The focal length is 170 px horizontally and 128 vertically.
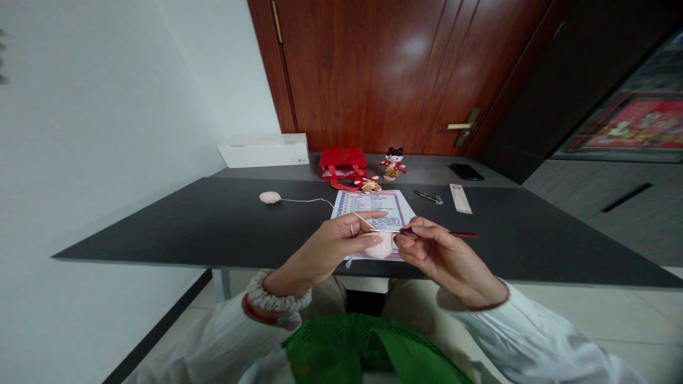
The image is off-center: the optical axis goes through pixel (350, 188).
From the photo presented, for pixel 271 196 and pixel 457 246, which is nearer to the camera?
pixel 457 246

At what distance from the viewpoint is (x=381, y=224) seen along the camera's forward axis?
432 millimetres

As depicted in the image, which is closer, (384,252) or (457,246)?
(457,246)

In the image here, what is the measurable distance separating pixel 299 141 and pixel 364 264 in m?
0.70

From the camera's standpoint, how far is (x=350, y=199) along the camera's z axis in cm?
52.6

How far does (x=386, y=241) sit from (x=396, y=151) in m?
0.49

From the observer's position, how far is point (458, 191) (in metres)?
0.58

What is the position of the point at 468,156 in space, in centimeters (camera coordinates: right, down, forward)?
(65.9, -23.9, 94.2)

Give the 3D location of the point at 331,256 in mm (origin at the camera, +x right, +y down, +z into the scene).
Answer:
(-19, 90, 170)

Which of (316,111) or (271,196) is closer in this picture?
(271,196)

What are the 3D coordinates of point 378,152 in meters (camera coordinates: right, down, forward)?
(0.164, -0.282, 0.987)

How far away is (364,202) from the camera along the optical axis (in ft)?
1.70

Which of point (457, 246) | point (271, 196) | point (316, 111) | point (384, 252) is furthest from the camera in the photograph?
point (316, 111)

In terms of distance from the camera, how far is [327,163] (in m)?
0.64

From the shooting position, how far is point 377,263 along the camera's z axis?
1.048ft

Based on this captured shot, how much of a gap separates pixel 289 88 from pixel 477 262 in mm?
1006

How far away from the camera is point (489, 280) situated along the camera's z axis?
0.17 meters

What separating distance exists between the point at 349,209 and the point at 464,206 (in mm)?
341

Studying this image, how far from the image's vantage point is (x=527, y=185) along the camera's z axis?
2.182 feet

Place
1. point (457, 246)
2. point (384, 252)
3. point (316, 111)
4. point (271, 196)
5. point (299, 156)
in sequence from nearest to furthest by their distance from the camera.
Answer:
1. point (457, 246)
2. point (384, 252)
3. point (271, 196)
4. point (299, 156)
5. point (316, 111)

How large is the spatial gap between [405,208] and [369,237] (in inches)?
13.31

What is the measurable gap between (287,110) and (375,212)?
0.89m

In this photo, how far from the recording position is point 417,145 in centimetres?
93.3
